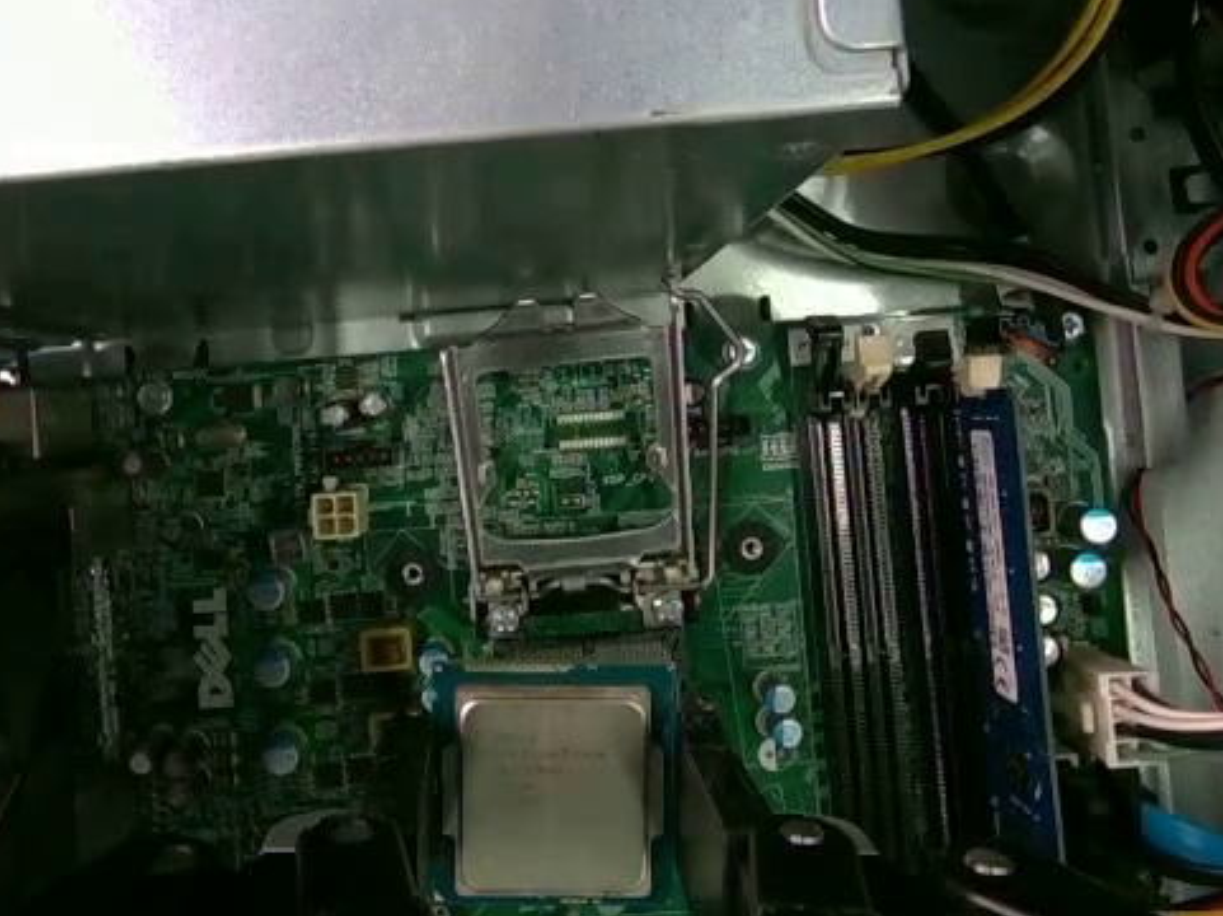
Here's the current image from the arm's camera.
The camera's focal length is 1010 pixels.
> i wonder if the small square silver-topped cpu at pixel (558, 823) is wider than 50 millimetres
No.
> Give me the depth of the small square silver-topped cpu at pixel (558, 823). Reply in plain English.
The depth of the small square silver-topped cpu at pixel (558, 823) is 14.9 centimetres.
